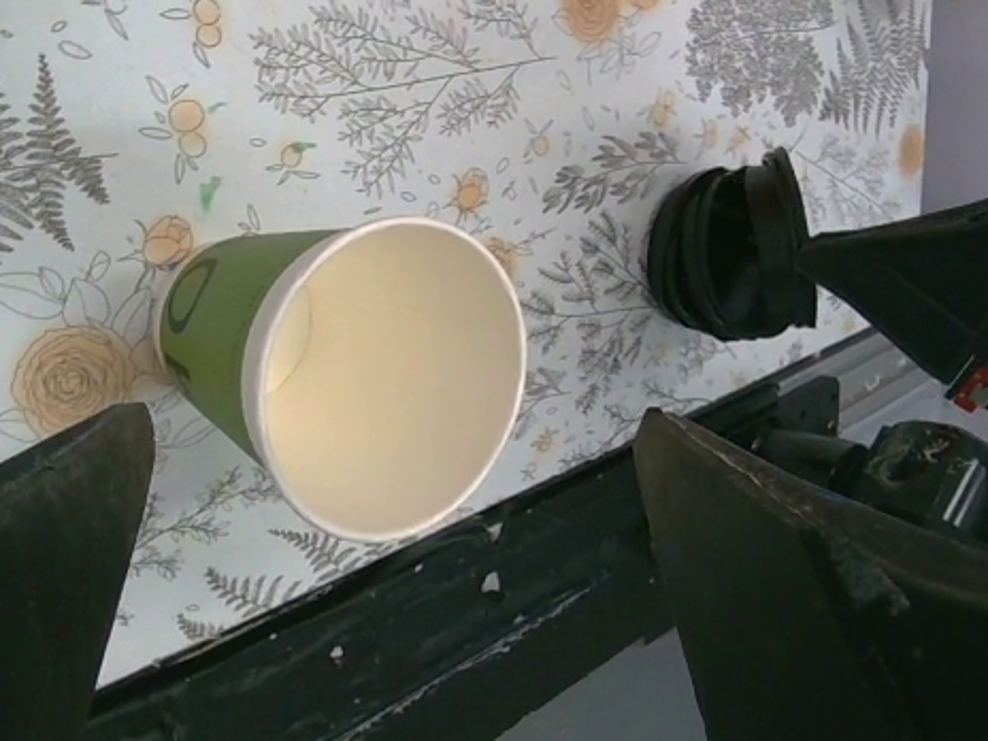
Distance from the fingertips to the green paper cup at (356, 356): 14 centimetres.
